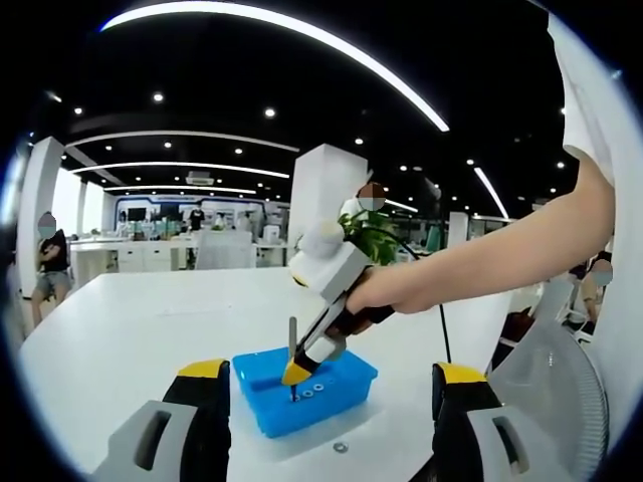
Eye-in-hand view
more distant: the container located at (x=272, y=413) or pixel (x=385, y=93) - Pixel (x=385, y=93)
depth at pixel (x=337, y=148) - 314.4cm
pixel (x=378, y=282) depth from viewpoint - 20.2cm
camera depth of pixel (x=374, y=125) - 257.7cm
